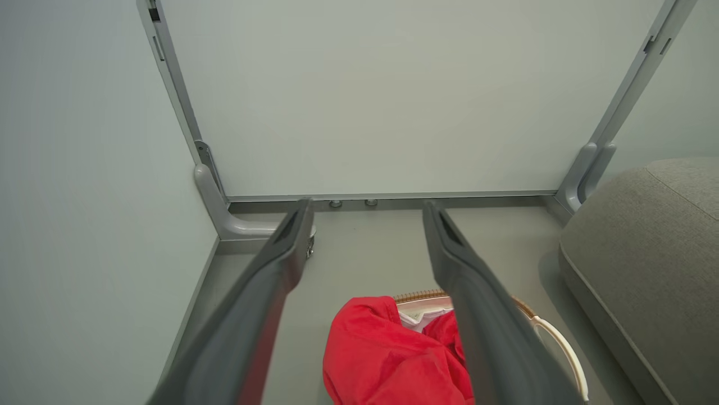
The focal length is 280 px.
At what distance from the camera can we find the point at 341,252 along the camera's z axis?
678 mm

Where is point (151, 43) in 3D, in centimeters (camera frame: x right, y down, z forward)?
(-29.7, -21.0, 37.4)

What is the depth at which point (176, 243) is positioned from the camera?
1.424 ft

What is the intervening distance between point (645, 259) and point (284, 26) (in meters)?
0.700

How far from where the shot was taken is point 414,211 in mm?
806

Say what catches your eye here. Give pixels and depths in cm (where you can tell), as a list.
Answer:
- basket [561,343]
- clothing [382,354]: 34.0 cm

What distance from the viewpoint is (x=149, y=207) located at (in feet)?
1.213

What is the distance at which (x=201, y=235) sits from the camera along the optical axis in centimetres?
52.0

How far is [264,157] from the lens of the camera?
2.092 feet

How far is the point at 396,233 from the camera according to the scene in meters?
0.739

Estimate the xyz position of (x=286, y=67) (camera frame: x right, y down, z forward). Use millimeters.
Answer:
(-144, -238, 521)

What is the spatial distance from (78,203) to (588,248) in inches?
29.76

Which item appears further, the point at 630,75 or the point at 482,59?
the point at 630,75

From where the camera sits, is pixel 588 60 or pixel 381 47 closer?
pixel 381 47

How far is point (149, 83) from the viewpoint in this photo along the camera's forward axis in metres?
0.371

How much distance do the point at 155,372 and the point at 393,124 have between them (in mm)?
600

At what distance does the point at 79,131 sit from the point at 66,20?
0.346 ft

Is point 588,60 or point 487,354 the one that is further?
point 588,60
